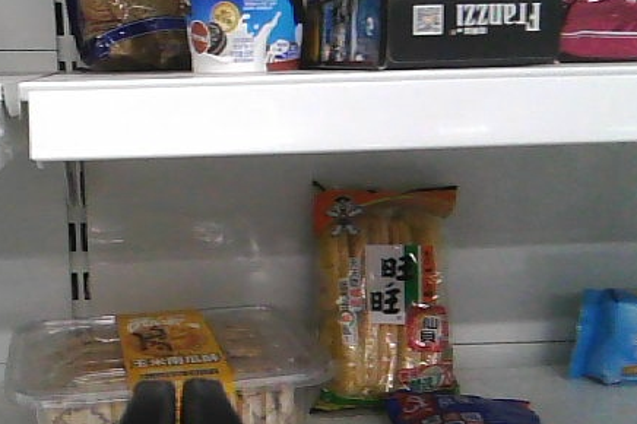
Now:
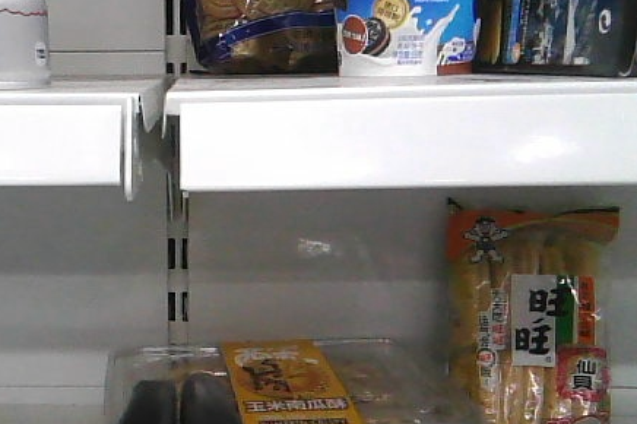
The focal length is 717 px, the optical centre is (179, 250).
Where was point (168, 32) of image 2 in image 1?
[59, 33]
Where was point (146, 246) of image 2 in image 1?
[47, 231]
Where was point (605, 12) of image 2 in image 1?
[369, 19]
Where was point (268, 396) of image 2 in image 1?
[151, 355]
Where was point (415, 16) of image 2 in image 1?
[245, 22]
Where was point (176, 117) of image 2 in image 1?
[26, 103]
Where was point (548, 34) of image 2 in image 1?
[342, 36]
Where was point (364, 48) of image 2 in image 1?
[207, 49]
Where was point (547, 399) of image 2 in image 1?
[399, 353]
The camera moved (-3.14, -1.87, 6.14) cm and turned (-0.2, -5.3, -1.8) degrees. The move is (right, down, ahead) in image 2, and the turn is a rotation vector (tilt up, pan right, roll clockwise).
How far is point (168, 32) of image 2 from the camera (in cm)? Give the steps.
Same point in image 1: (59, 33)
Lens distortion: small
Corrected for the turn = (59, 33) rotated by (0.2, 5.3, 1.8) degrees = (133, 30)
Disparity in x = 133 − 168 = -35 px
Pixels from centre = 133 − 179 = -46 px
Depth = (focal length × move right − pixels from centre × move ahead) / disparity = (717 × (-3.14) − (-46) × 6.14) / (-35) = (-2251.38 − (-282.44)) / (-35) = -1968.94 / (-35) = 56.3 cm
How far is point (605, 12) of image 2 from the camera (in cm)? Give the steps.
Same point in image 1: (369, 19)
Lens distortion: small
Corrected for the turn = (369, 19) rotated by (0.2, 5.3, 1.8) degrees = (450, 17)
Disparity in x = 450 − 605 = -155 px
Pixels from centre = 450 − 179 = 271 px
Depth = (focal length × move right − pixels from centre × move ahead) / disparity = (717 × (-3.14) − 271 × 6.14) / (-155) = (-2251.38 − 1663.94) / (-155) = -3915.32 / (-155) = 25.3 cm
